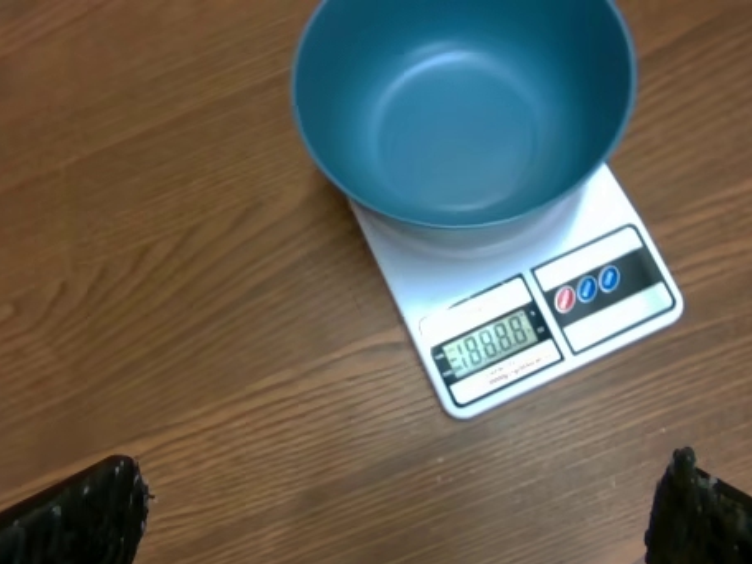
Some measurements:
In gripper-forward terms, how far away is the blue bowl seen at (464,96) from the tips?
27.8cm
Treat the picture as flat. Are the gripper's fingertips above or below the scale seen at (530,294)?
below
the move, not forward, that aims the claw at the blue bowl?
3.5cm right; 3.9cm up
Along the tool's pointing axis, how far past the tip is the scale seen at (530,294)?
21.1cm
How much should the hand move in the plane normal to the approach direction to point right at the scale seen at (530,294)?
7.2cm right; 6.3cm down
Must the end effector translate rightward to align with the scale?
yes
